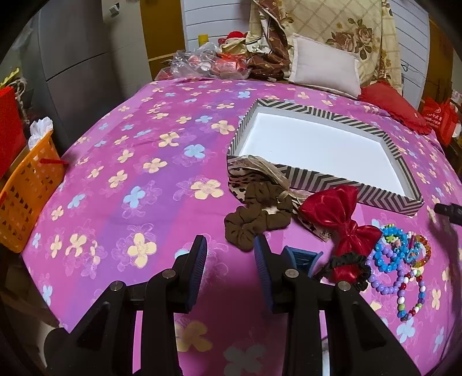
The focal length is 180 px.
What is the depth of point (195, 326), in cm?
12.8
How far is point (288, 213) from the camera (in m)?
0.188
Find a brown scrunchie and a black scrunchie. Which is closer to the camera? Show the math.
Brown scrunchie: at (249, 222), depth: about 17.7 cm
Black scrunchie: at (348, 259), depth: about 12.8 cm
Comparison: 12.8 < 17.7
Closer: black scrunchie
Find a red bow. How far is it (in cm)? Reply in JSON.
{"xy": [331, 208], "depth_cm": 16.2}
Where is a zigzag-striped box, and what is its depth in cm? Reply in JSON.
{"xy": [303, 179], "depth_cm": 20.9}
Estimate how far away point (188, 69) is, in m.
0.656
